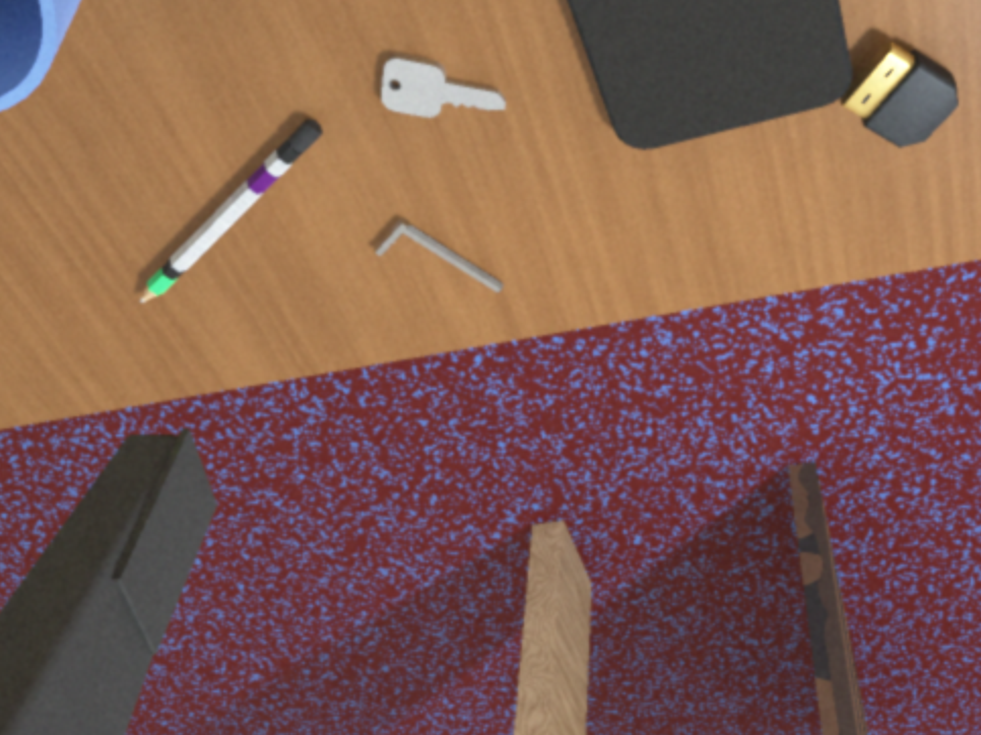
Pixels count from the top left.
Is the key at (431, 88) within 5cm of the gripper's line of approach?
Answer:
no
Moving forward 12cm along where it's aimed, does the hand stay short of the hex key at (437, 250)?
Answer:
yes
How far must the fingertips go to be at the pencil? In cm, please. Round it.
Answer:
29
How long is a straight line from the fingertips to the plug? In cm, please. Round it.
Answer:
25
